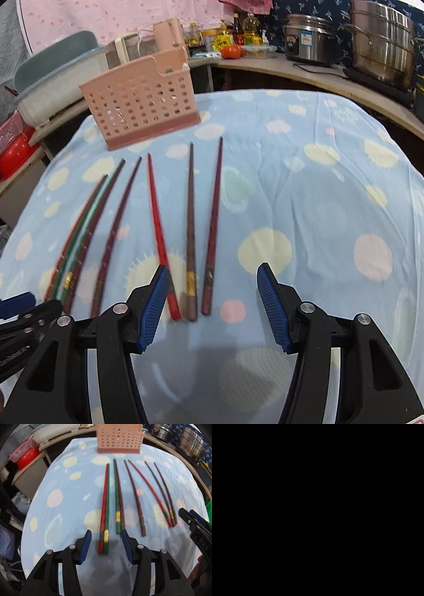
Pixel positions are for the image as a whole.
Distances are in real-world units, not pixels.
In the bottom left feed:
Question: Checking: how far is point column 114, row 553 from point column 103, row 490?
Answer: ~5.0 inches

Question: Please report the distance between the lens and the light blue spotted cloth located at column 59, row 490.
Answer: 6.9 inches.

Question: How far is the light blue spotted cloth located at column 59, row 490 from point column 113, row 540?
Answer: About 6.6 inches, straight-line.

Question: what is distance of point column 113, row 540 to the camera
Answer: Looks like 5.1 inches.

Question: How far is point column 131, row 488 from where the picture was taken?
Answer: Roughly 7.1 inches from the viewpoint.

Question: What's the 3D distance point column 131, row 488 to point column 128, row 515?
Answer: Just about 2.7 inches.

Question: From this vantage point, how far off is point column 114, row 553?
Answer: Maybe 4.7 inches.

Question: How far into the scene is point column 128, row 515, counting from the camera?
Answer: Somewhere near 5.9 inches.

